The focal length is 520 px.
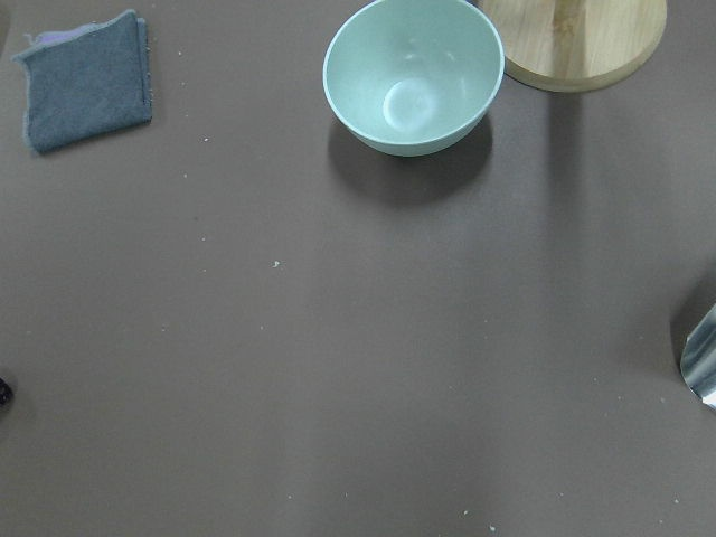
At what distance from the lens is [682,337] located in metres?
0.355

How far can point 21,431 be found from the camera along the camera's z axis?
41.8 centimetres

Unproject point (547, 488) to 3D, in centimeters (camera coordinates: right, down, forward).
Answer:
(12.5, 14.7, 34.4)

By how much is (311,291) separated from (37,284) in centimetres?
24.8

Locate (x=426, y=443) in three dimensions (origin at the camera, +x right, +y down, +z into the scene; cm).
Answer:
(4.7, 12.4, 36.4)

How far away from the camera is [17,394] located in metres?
0.427

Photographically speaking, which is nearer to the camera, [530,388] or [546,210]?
[530,388]

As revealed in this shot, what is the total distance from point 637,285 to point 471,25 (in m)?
0.229

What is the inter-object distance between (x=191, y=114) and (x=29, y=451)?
31.4cm

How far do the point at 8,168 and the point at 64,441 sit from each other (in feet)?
0.876

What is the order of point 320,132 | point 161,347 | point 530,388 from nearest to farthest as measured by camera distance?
point 530,388, point 161,347, point 320,132

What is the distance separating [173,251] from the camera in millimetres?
439

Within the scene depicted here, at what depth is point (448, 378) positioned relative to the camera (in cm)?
37.3

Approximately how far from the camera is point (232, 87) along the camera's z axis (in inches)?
18.66

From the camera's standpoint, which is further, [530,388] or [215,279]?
[215,279]

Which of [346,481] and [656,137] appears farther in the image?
[656,137]

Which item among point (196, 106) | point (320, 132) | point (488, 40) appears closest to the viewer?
point (488, 40)

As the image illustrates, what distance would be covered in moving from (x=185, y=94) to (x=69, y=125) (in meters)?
0.111

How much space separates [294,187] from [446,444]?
0.773ft

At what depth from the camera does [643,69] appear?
1.352 ft

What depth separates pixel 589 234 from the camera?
384 mm

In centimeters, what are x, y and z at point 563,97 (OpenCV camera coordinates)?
(16.4, -13.6, 41.7)

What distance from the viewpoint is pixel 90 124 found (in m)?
0.478
